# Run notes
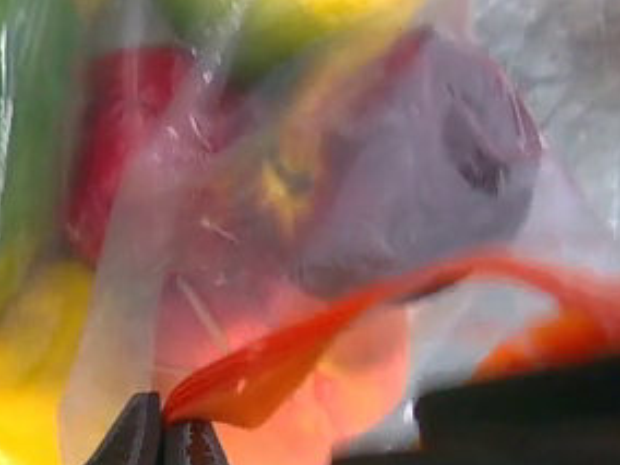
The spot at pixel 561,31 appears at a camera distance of 36.4 centimetres.
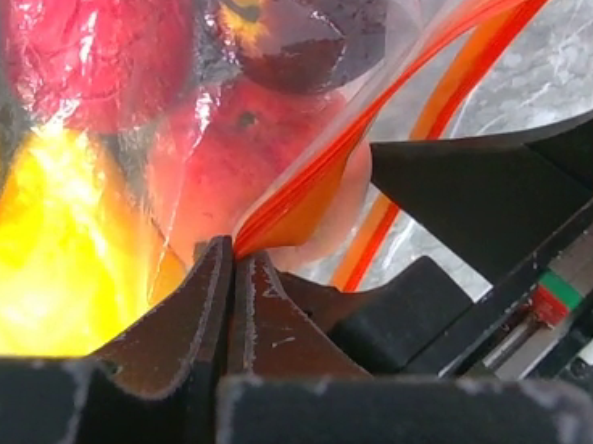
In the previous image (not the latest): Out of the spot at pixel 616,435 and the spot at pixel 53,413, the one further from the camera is the spot at pixel 53,413.
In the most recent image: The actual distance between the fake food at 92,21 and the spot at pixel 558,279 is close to 16.1 centimetres.
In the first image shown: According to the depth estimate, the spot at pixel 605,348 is 18.2 centimetres from the camera.
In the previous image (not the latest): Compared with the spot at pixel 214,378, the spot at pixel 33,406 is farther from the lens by 7.2 centimetres.
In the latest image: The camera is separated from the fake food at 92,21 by 20.0 centimetres.
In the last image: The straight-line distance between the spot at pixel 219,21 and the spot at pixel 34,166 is 8.6 centimetres.
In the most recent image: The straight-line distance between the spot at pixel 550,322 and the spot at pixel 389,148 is 10.4 centimetres.
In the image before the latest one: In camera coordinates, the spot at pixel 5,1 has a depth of 19.7 centimetres.
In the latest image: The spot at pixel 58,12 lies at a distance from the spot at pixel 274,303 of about 14.3 centimetres.
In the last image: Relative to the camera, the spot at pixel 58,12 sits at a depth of 19.5 centimetres.
